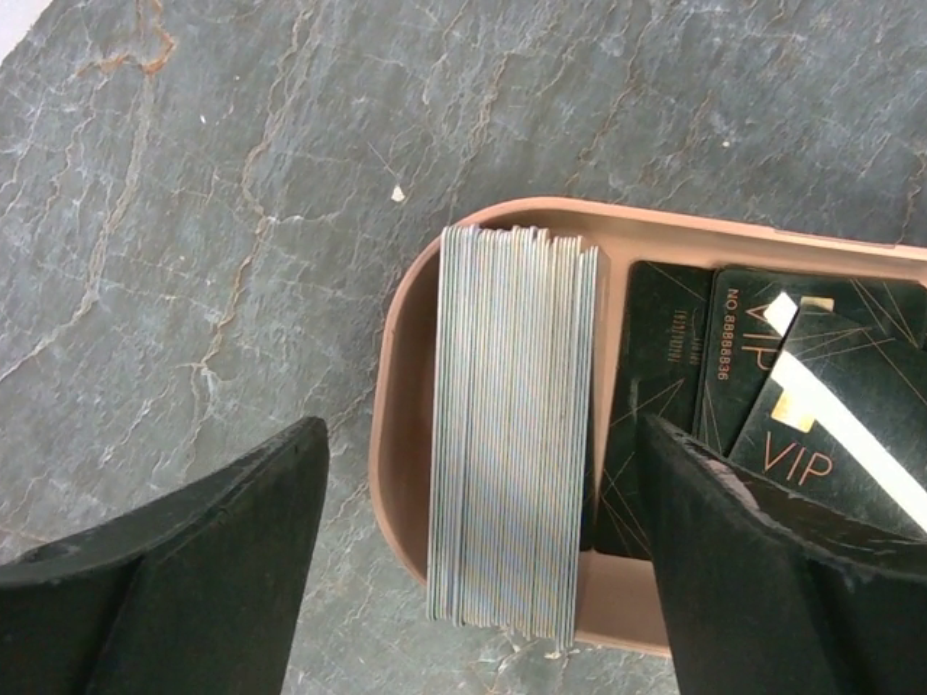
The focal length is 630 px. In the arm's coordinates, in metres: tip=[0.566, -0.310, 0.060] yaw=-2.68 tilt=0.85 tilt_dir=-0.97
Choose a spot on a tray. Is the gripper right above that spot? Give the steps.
Tray: pixel (400, 361)
Spot straight below the gripper: (478, 427)
Offset right in the image ≈ -0.019 m
Offset up in the image ≈ 0.016 m
Image right, in the arm's axes = (cos(yaw), sin(yaw)) = (cos(-2.68), sin(-2.68)) = (-0.895, -0.445)
Image up, in the arm's axes = (-sin(yaw), cos(yaw)) = (0.445, -0.895)
Move = offset right × image right + offset up × image up = -0.019 × (-0.895, -0.445) + 0.016 × (0.445, -0.895) = (0.024, -0.006) m
New position = tip + move = (0.566, -0.310) + (0.024, -0.006) = (0.590, -0.316) m
Length of the move = √(0.024² + (-0.006)²) = 0.025 m
Lined up (within 0.02 m)? 0.025 ≥ 0.02, so no
